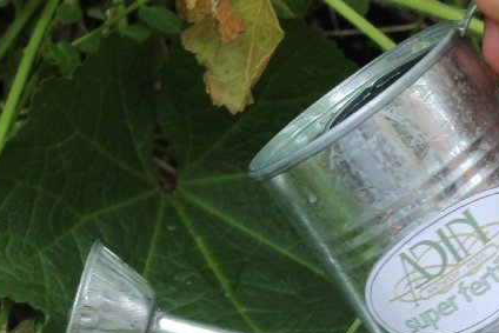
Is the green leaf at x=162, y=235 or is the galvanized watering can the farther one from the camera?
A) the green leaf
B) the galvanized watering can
A) the green leaf

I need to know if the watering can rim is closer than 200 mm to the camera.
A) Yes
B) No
B) No

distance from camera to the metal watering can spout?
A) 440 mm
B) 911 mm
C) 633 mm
A) 440 mm

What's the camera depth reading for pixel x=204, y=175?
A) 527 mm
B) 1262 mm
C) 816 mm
A) 527 mm

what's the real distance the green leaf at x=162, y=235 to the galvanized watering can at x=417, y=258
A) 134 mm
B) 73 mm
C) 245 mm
A) 134 mm

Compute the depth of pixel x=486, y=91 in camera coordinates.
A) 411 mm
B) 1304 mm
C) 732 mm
A) 411 mm

